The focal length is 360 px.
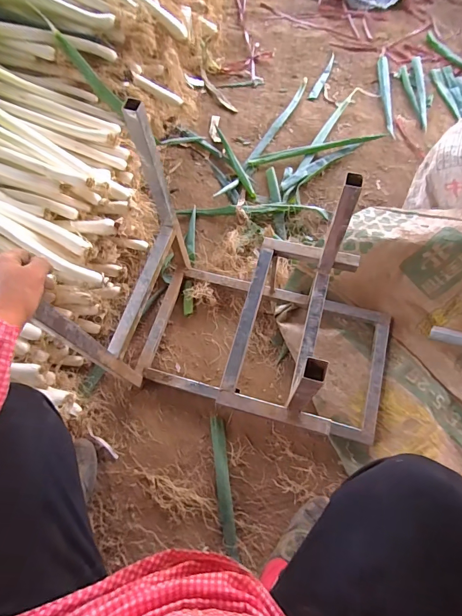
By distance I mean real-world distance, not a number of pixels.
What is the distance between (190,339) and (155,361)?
98 mm

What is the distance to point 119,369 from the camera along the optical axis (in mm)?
674

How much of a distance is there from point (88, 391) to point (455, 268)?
2.867 feet

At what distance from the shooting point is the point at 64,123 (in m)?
0.85

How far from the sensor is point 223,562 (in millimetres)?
396

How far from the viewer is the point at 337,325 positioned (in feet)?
2.82

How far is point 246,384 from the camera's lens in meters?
0.82

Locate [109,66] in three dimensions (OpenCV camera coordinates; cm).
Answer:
(-29.9, -59.4, 88.1)

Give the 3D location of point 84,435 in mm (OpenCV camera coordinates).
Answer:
(-317, 278, 778)

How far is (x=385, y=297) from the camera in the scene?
864 millimetres

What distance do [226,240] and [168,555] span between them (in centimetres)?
73.2

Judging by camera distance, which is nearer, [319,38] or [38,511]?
[38,511]

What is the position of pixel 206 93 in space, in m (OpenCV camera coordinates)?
(-0.083, -0.731, 1.220)

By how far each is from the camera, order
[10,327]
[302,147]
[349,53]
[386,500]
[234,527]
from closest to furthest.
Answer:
[10,327]
[386,500]
[234,527]
[302,147]
[349,53]

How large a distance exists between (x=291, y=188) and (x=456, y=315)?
1.764 ft

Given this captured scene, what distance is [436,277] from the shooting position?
0.82 meters

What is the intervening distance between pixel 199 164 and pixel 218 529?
95.4 cm

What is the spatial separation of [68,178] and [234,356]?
20.96 inches

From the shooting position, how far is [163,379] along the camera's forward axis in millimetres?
809

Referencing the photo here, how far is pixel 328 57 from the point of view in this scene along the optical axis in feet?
4.21

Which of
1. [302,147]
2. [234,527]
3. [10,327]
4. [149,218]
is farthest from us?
[302,147]

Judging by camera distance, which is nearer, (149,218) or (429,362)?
(429,362)

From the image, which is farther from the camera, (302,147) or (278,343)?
(302,147)
